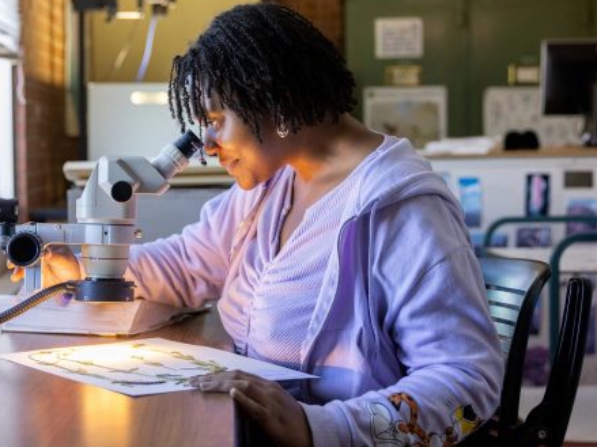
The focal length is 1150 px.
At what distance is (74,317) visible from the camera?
5.46ft

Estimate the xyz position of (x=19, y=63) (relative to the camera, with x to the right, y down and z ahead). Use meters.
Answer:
(-0.98, -0.56, 3.96)

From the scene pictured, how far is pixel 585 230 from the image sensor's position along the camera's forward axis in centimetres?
469

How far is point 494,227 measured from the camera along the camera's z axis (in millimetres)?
3764

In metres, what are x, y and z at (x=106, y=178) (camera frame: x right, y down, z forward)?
(-0.25, -0.06, 1.48)

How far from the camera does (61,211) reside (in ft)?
13.3

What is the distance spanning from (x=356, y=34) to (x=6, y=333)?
19.1ft

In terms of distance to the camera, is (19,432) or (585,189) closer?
(19,432)

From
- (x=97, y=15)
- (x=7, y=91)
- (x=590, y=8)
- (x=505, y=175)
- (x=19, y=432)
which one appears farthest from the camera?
(x=590, y=8)

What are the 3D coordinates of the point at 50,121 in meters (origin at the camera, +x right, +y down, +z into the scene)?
(-1.03, -0.43, 4.73)

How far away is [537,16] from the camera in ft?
23.7

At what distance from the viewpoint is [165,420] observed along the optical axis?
108 centimetres

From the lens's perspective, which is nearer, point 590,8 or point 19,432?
point 19,432

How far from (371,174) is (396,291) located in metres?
0.17

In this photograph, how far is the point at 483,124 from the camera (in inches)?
288

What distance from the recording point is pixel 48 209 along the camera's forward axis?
411 cm

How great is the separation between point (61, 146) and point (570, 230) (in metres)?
2.22

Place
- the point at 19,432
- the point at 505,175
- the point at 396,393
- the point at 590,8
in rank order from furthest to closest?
1. the point at 590,8
2. the point at 505,175
3. the point at 396,393
4. the point at 19,432

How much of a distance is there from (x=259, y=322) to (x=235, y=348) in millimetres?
79

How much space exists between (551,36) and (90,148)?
12.5 ft

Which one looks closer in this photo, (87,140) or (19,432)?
(19,432)

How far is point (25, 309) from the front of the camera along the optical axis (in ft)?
5.15

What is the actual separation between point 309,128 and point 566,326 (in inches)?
18.5
